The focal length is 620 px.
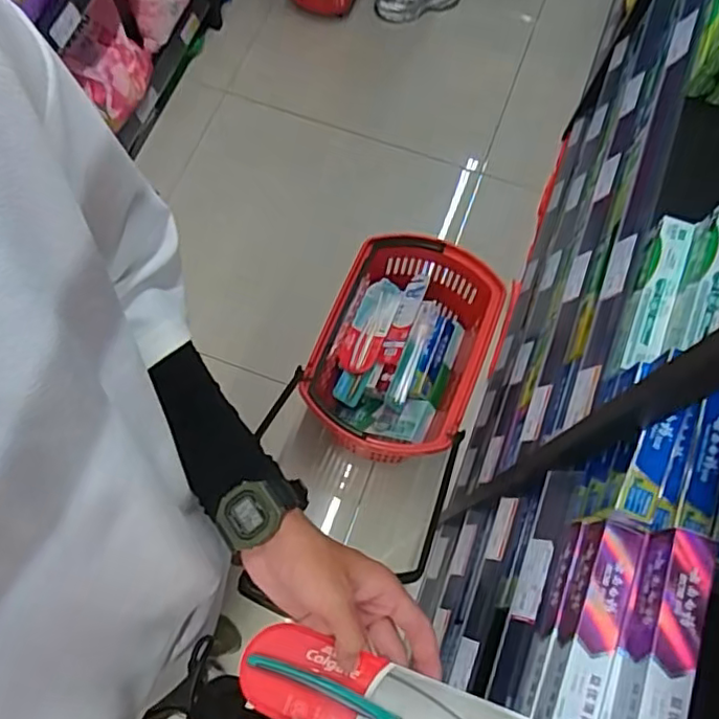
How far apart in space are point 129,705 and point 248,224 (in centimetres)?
175.9

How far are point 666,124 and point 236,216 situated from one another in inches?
52.41

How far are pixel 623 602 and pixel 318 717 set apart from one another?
35.0cm

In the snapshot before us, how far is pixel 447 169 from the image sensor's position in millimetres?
1805

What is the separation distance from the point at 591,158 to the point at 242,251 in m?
1.085

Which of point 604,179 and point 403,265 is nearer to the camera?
point 604,179

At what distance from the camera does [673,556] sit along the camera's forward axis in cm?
57.5

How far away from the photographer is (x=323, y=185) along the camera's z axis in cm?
194.5

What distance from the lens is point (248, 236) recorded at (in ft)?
6.737

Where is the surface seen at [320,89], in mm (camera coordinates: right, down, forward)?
(-118, -793, 1906)

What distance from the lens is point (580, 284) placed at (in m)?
1.079

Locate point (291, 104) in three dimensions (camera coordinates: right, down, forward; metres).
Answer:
(-0.201, -0.739, 1.869)

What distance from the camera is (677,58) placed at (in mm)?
1020

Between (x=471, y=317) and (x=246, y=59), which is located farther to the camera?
(x=246, y=59)

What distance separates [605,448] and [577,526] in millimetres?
92

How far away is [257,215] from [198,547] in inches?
67.43

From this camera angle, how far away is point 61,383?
0.912ft

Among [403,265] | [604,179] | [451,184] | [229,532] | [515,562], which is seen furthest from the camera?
[451,184]

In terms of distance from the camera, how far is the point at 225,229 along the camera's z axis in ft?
6.740

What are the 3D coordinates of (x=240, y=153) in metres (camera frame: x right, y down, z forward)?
(-0.371, -0.632, 1.958)

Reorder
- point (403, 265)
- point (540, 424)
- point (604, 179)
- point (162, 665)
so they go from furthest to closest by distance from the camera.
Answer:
point (403, 265)
point (604, 179)
point (540, 424)
point (162, 665)

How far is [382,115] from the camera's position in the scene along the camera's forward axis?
6.236 ft

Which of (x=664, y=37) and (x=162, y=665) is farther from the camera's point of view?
(x=664, y=37)
